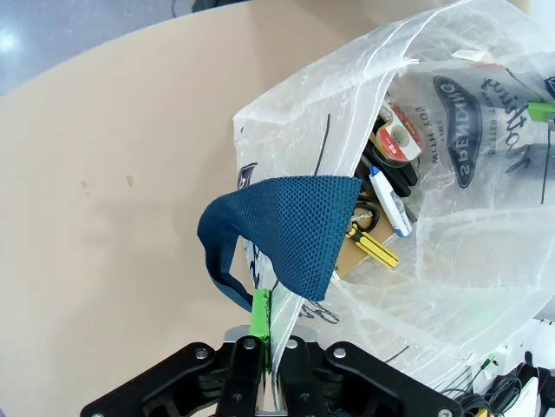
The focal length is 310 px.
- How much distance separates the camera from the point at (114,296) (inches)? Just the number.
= 10.7
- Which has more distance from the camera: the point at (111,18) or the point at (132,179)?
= point at (111,18)
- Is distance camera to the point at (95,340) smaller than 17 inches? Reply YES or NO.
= YES.
